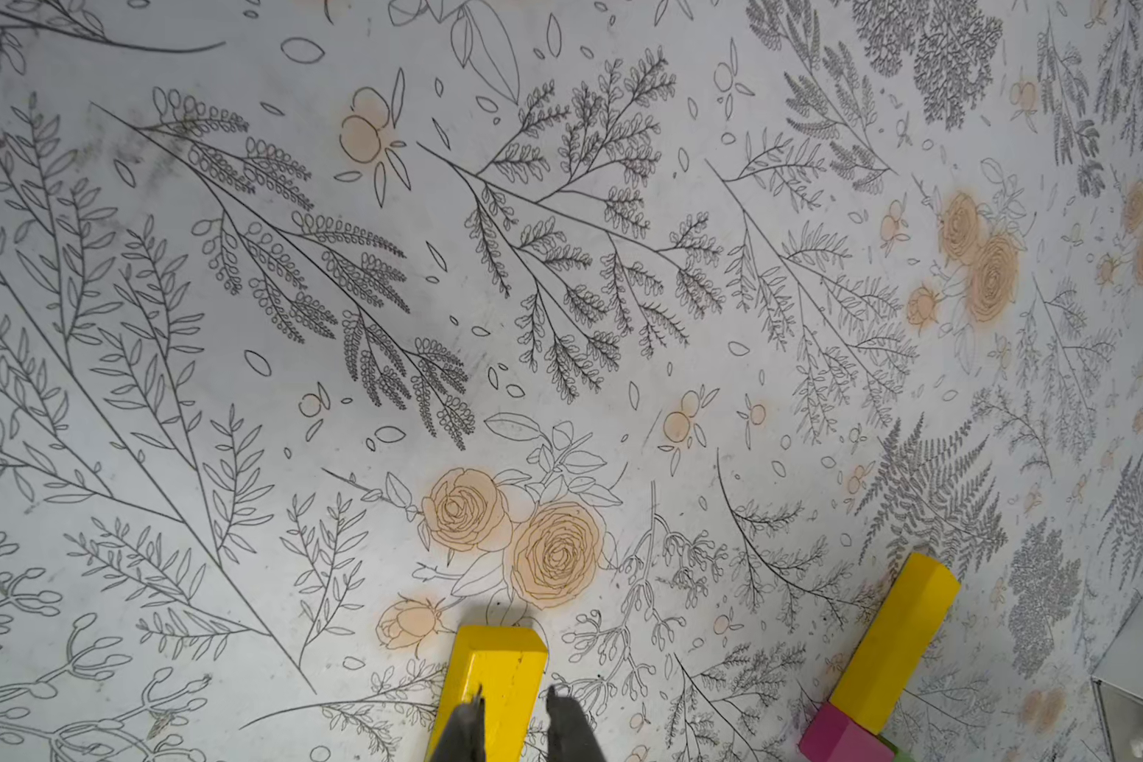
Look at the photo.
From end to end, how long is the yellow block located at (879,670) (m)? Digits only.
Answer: 0.089
